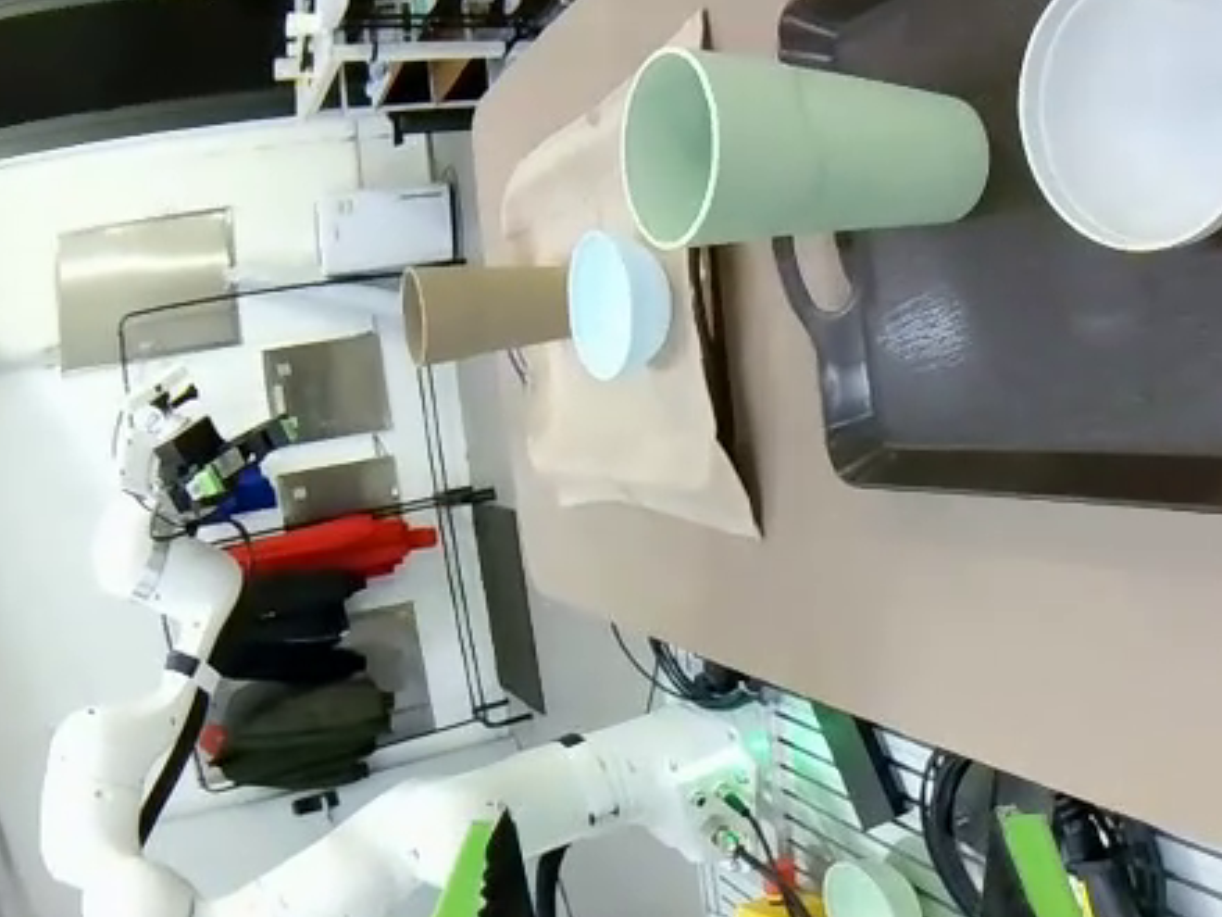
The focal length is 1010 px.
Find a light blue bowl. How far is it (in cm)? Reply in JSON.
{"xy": [620, 293], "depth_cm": 71.0}
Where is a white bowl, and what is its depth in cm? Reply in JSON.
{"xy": [1151, 87], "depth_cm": 35.5}
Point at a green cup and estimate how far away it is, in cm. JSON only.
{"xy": [742, 148], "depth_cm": 37.3}
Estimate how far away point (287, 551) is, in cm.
380.2
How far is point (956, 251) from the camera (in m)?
0.49
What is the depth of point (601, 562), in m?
0.99
